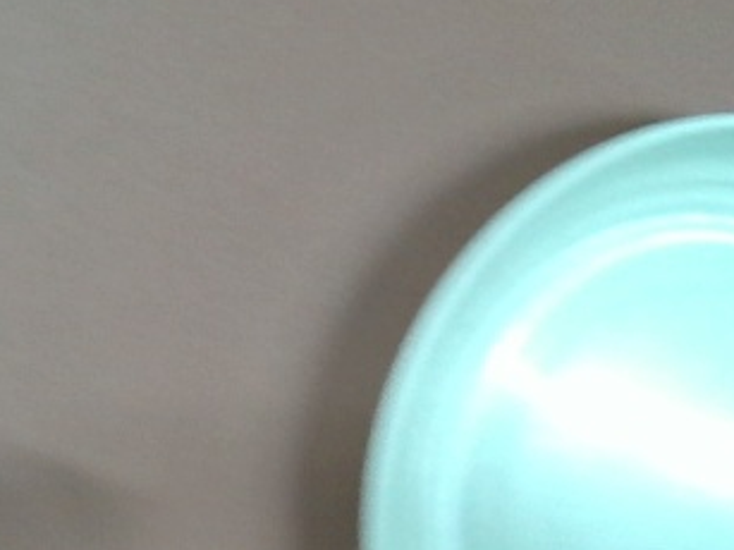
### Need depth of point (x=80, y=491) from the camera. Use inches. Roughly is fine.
9 in.

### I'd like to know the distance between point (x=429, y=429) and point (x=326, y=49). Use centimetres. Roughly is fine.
10 cm.

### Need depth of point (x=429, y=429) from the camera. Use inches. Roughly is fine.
9 in.

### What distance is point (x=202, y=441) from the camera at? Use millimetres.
226 mm.

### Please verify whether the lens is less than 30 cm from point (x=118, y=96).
Yep.

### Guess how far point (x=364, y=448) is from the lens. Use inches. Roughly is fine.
9 in.

